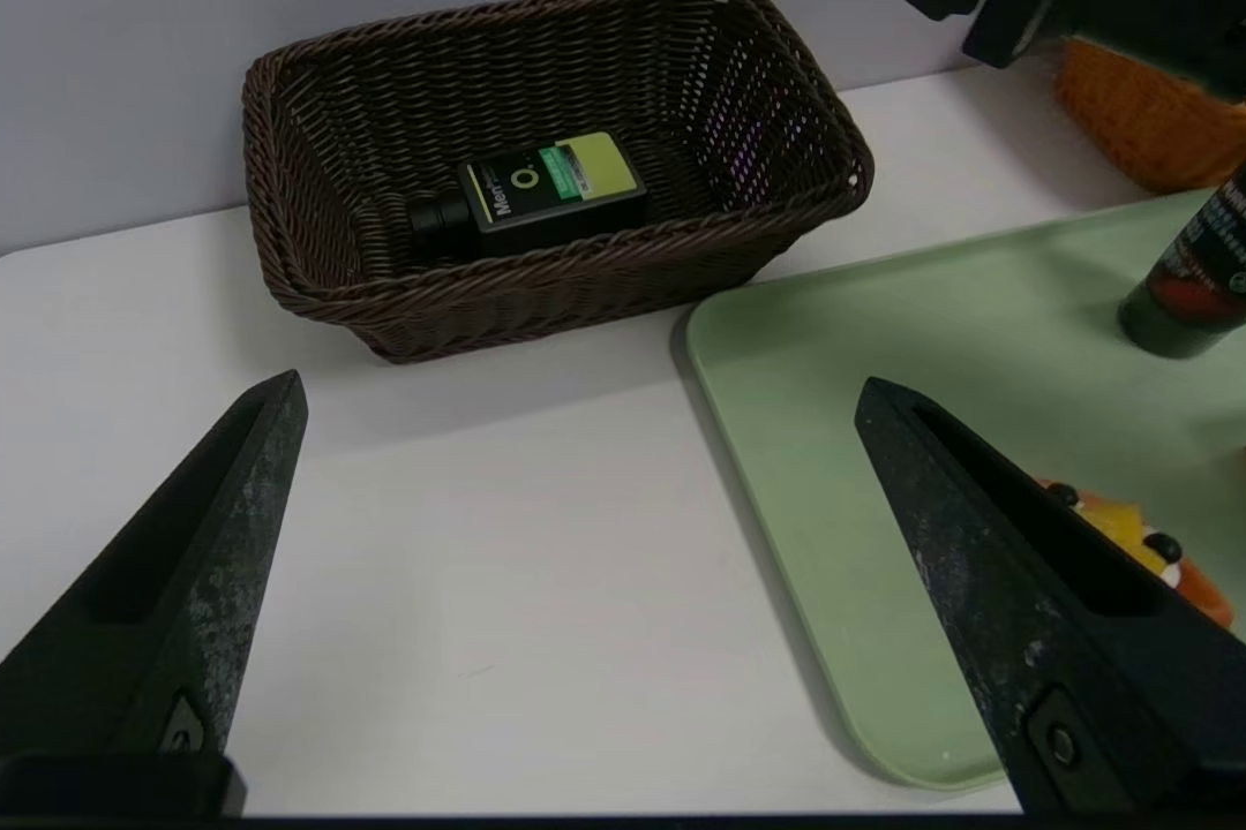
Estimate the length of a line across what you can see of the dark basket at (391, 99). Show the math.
Real size ≈ 29.7 cm
Opposite edges: (252, 220), (841, 104)
Size in pixels = √((841 - 252)² + (220 - 104)²) = 600 px
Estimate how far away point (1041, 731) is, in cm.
7.8
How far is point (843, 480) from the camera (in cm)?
37.7
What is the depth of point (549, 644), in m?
0.344
